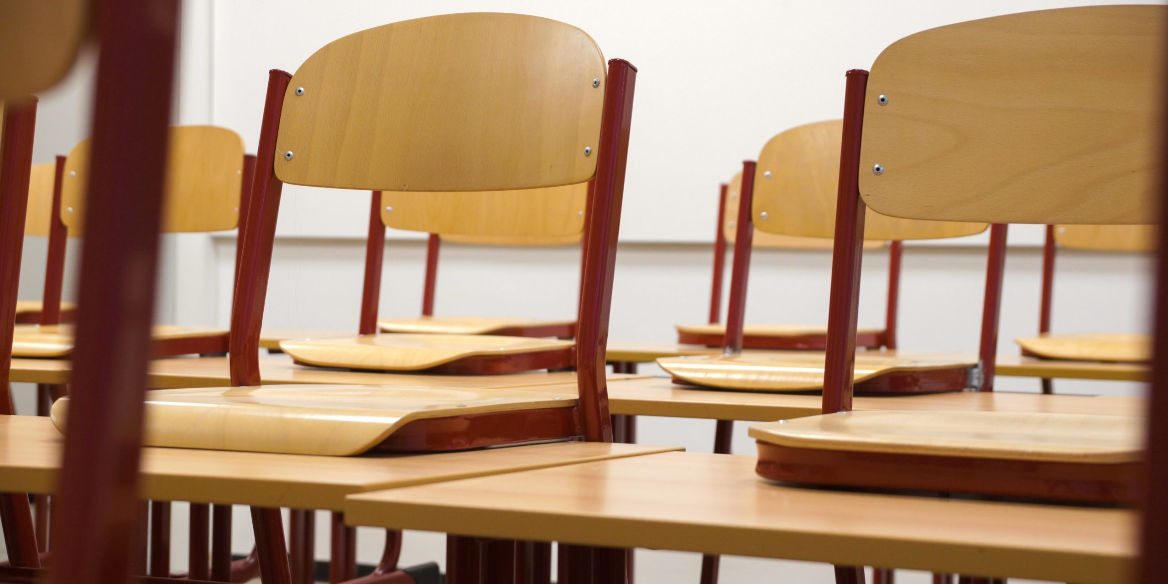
Would the red painted metal tube at (604, 251) make it through a 0.06 m-wide passage?
Yes
Please give distance of the wooden desk at (282, 374) from the red painted metal tube at (604, 251). Use meters.
0.67
Which one is closer up, the wooden chair at (810, 216) or the stacked chair on desk at (480, 230)?
wooden chair
Which has the larger distance to the camera, the wooden chair seat at (341, 418) or the wooden desk at (282, 374)?
wooden desk
Actual length of the red painted metal tube at (604, 251), please. Use meters.
0.39
